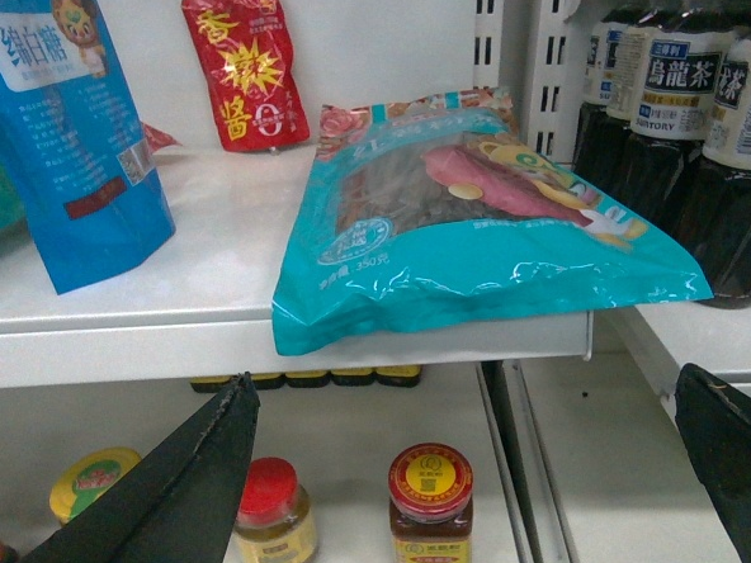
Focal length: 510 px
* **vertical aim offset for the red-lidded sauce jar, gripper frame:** 28 cm down
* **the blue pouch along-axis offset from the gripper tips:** 21 cm
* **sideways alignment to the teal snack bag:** 2 cm to the right
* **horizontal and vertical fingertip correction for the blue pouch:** 19 cm to the left, 0 cm up
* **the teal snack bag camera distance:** 26 cm
